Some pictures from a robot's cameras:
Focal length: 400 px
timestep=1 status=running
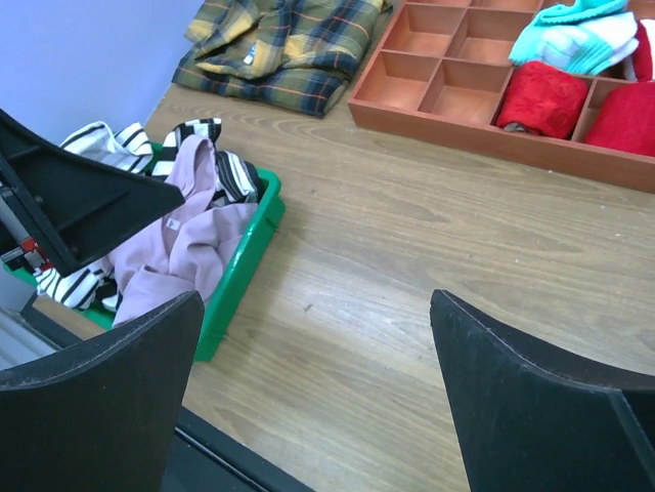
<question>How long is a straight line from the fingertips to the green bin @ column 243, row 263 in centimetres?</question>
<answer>33.2</answer>
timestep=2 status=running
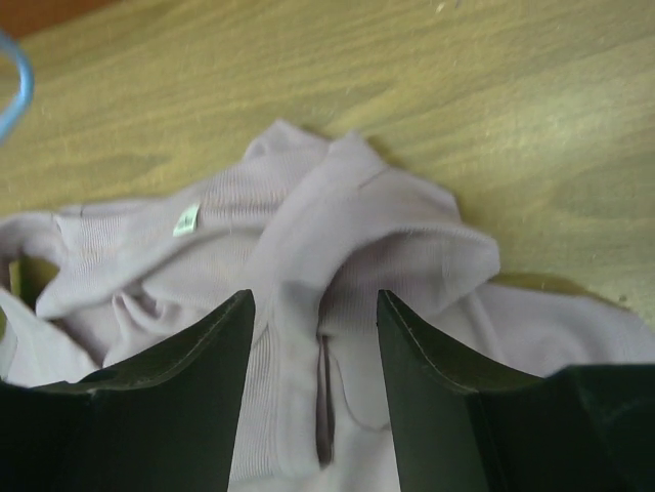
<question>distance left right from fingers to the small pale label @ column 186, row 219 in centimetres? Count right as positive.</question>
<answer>-6.4</answer>
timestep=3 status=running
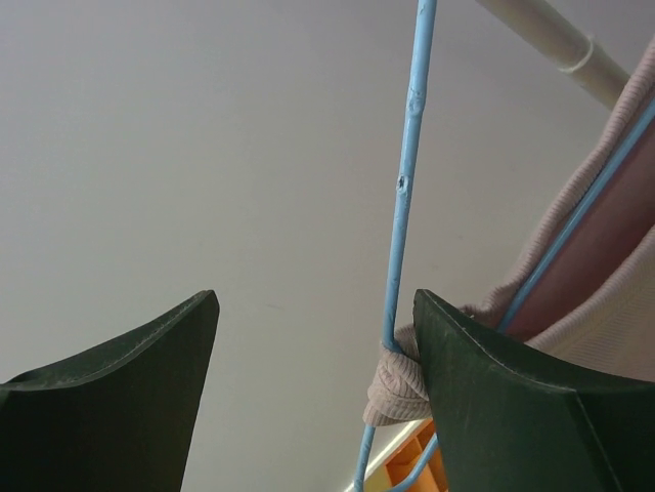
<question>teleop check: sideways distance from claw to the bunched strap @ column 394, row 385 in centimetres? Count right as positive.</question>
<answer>2.8</answer>
